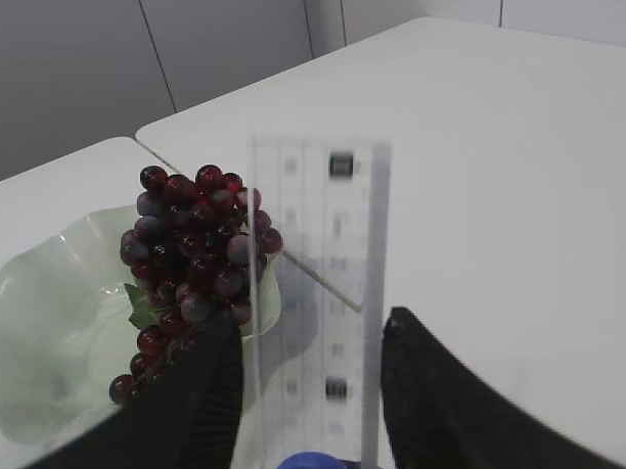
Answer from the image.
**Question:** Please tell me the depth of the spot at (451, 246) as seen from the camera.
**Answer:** 415 mm

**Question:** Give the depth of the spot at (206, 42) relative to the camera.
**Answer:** 1158 mm

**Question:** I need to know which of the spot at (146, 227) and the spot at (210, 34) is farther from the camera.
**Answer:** the spot at (210, 34)

